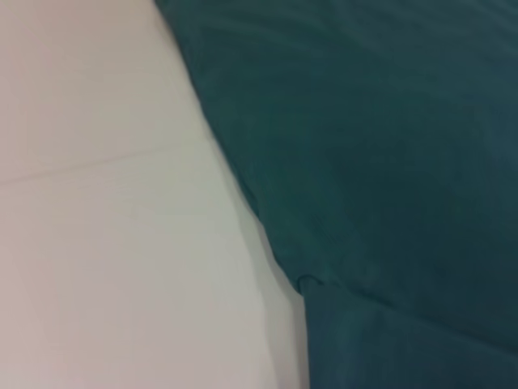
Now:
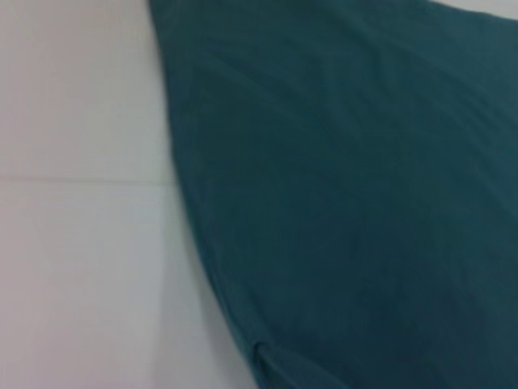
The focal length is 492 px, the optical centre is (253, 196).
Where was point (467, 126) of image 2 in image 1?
[493, 12]
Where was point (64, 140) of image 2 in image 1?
[108, 128]
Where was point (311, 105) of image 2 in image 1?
[329, 36]
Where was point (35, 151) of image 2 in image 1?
[86, 144]
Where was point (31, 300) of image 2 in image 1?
[119, 267]
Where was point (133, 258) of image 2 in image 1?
[198, 213]
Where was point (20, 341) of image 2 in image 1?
[119, 303]
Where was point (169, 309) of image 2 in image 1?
[242, 249]
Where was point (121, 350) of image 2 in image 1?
[208, 292]
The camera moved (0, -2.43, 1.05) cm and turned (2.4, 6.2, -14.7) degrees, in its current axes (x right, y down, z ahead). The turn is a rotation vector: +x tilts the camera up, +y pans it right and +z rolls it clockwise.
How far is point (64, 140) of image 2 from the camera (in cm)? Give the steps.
In image 1: (108, 128)
Lens distortion: small
Corrected for the turn = (108, 128) rotated by (-2.4, -6.2, 14.7) degrees = (70, 104)
Parallax in y = 104 − 140 = -36 px
Pixels from centre = 104 − 196 = -92 px
Depth = (focal length × move down − pixels from centre × move ahead) ÷ parallax = (492 × (-2.43) − (-92) × 1.05) ÷ (-36) = (-1195.56 − (-96.6)) ÷ (-36) = -1098.96 ÷ (-36) = 30.5 cm
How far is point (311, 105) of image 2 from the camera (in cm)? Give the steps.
In image 1: (329, 36)
Lens distortion: small
Corrected for the turn = (329, 36) rotated by (-2.4, -6.2, 14.7) degrees = (310, 78)
Parallax in y = 78 − 105 = -27 px
Pixels from centre = 78 − 196 = -118 px
Depth = (focal length × move down − pixels from centre × move ahead) ÷ parallax = (492 × (-2.43) − (-118) × 1.05) ÷ (-27) = (-1195.56 − (-123.9)) ÷ (-27) = -1071.66 ÷ (-27) = 39.7 cm
